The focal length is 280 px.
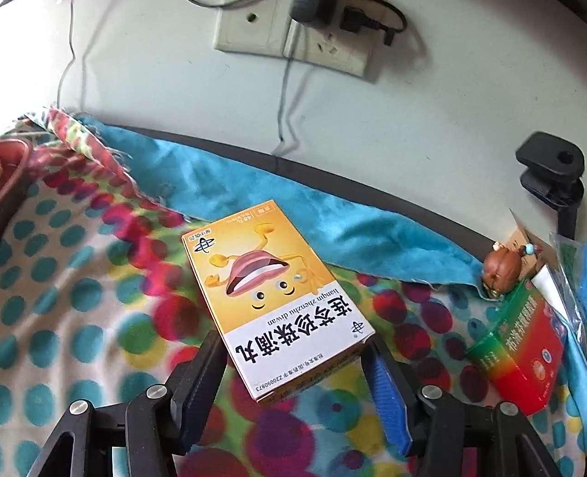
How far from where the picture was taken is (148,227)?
19.4 cm

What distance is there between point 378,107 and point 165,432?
0.31m

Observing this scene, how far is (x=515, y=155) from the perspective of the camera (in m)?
0.22

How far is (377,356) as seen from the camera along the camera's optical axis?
91 millimetres

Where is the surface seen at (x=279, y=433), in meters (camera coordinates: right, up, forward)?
(-0.007, -0.091, 0.108)

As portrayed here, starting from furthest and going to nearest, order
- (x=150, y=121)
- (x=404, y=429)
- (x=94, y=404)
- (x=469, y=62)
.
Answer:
1. (x=150, y=121)
2. (x=469, y=62)
3. (x=94, y=404)
4. (x=404, y=429)

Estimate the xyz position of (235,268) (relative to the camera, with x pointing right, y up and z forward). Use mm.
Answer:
(-24, -12, 115)

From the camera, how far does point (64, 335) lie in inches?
4.55

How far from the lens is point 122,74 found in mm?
303

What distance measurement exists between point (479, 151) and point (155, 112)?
411mm

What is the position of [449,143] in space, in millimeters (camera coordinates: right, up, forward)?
(169, 108, 264)

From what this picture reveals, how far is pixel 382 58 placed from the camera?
0.23 metres

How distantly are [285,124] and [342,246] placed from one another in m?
0.17

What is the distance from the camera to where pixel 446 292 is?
204 mm

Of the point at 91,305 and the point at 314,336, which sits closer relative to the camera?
the point at 314,336

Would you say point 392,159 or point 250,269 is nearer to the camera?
point 250,269

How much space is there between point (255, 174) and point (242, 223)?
0.474 feet

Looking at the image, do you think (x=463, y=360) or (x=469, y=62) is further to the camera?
(x=469, y=62)

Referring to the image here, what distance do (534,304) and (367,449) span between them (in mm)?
184

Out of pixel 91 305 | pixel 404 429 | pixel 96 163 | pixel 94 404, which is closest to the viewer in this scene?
pixel 404 429

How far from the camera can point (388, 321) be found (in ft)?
0.56

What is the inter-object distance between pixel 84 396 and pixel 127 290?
0.07 m

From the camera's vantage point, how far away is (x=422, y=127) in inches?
10.42
